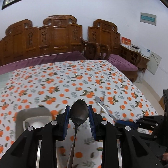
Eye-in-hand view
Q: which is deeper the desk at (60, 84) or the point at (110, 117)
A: desk at (60, 84)
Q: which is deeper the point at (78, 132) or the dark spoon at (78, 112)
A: point at (78, 132)
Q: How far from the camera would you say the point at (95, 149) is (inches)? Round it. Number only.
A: 7
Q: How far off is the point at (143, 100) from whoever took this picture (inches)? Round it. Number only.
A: 14
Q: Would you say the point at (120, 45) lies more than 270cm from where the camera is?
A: No.
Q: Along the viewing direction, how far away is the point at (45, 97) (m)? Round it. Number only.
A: 0.31
